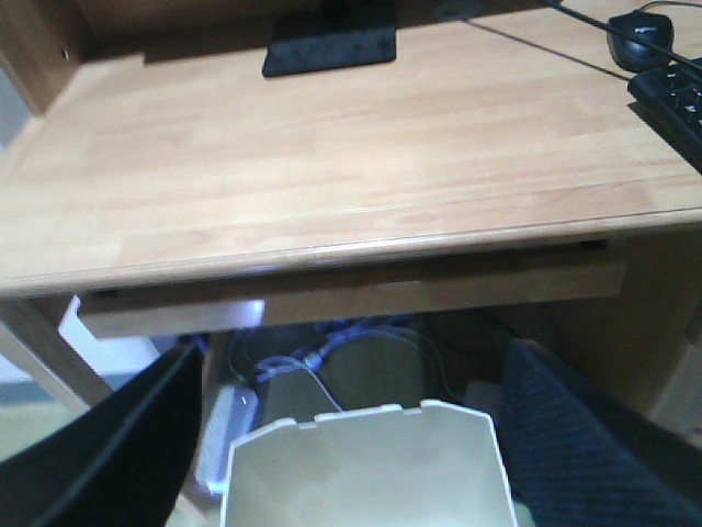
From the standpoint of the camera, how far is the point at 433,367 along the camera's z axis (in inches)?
48.04

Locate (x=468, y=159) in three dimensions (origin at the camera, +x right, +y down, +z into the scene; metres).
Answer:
(0.113, -0.082, 0.526)

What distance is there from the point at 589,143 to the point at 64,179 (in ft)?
1.797

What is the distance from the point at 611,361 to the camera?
0.839 meters

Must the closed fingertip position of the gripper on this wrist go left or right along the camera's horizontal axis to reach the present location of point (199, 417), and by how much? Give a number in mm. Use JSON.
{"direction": "left", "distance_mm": 32}

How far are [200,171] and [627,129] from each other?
42.6cm

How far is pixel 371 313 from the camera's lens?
0.547 metres

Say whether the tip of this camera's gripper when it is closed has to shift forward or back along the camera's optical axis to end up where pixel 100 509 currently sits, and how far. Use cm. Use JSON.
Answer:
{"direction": "back", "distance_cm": 4.7}

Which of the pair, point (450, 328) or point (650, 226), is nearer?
point (650, 226)

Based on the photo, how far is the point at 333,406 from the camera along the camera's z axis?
1.182m

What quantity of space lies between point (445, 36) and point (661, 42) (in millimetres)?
246

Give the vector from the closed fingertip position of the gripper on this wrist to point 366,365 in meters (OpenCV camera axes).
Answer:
(0.034, 0.246, 1.129)

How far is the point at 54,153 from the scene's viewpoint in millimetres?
646

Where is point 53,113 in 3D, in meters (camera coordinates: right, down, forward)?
(-0.393, -0.172, 0.721)

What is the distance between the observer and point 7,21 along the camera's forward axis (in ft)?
2.200

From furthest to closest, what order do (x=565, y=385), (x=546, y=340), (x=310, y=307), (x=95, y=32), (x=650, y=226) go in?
(x=546, y=340)
(x=95, y=32)
(x=310, y=307)
(x=650, y=226)
(x=565, y=385)

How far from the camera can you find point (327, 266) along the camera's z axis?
52.4 centimetres

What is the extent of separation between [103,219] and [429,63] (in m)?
0.410

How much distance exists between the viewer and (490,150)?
1.738 ft

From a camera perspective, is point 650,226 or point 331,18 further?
point 331,18

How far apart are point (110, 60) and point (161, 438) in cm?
84.6

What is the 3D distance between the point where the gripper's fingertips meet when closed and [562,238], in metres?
0.383

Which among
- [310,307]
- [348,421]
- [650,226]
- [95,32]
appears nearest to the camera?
[650,226]

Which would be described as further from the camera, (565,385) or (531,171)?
(531,171)

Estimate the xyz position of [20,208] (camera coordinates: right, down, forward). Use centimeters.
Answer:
(-35.0, -3.9, 57.9)

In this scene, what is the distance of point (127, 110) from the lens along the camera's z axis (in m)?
0.695

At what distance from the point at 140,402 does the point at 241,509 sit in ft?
2.053
